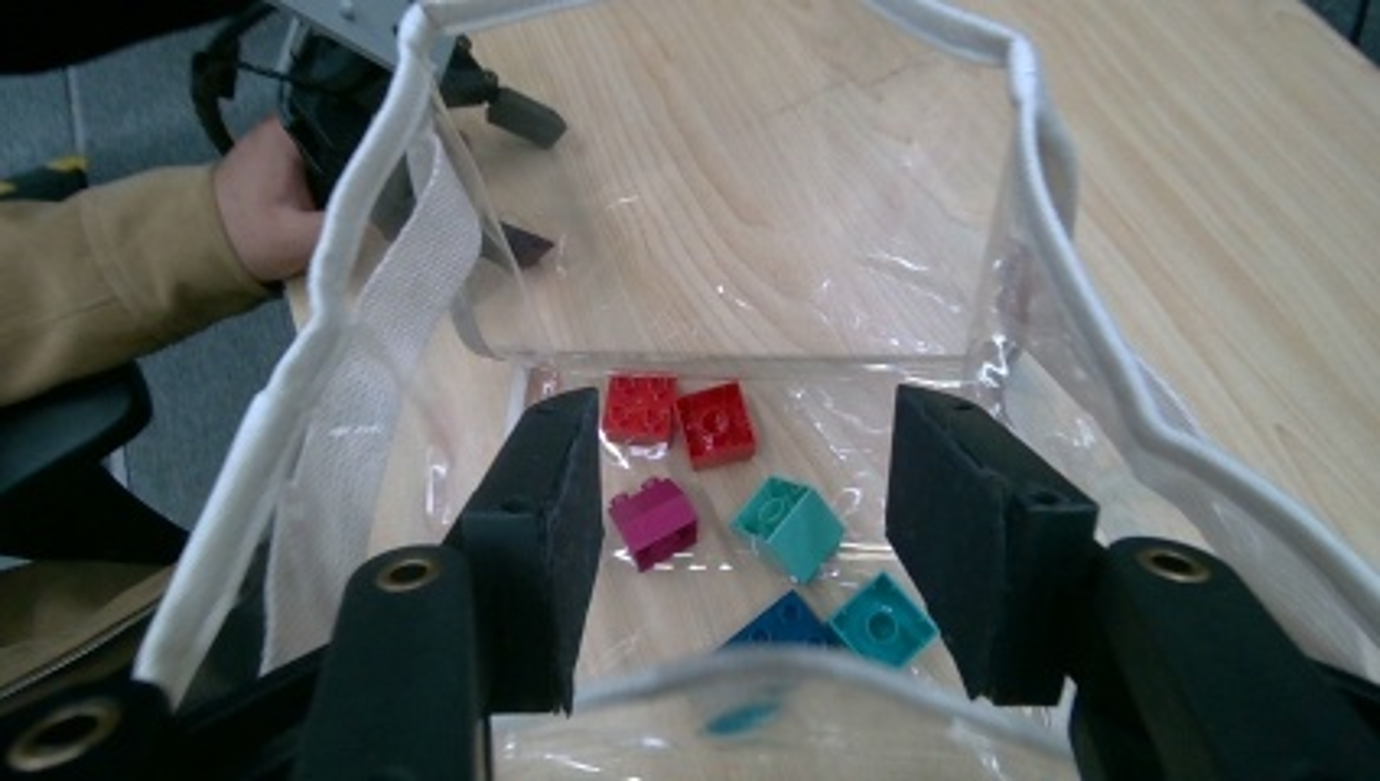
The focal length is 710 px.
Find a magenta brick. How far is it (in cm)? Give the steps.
Location: (652, 522)
Edges: (624, 536), (688, 504)
Apparent size = √((688 − 624)² + (536 − 504)²) = 72 px
Real size ≈ 3.0 cm
Distance from the camera = focal length × real size / apparent size = 710 × 3.0 / 72 = 29.6 cm
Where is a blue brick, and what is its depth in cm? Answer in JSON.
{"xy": [782, 626], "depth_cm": 30.0}
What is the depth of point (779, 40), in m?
0.431
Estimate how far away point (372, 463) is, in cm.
20.6
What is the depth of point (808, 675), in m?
0.298
